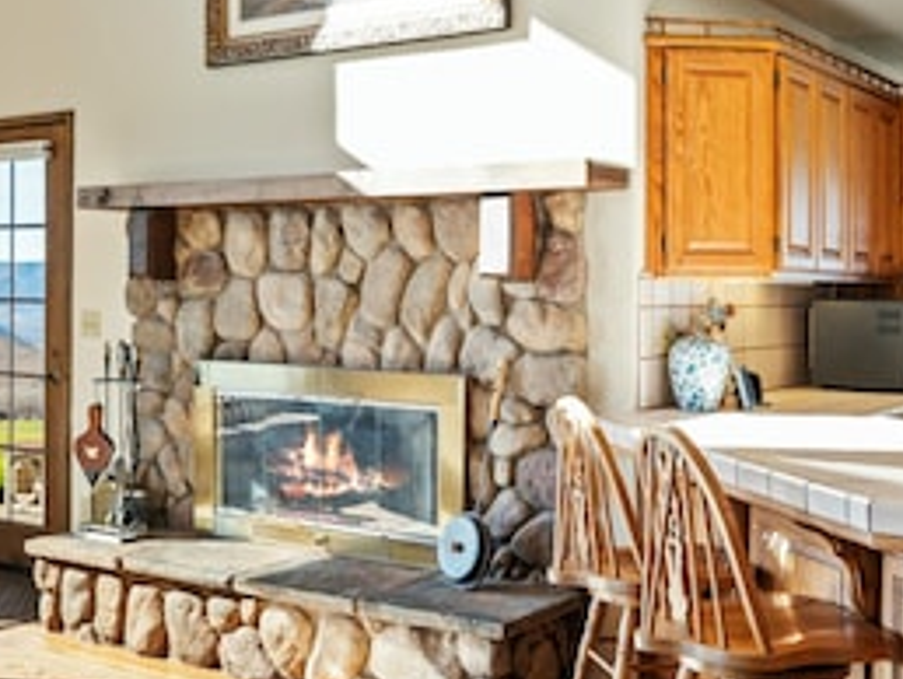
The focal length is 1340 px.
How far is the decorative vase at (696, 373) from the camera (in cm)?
451.2
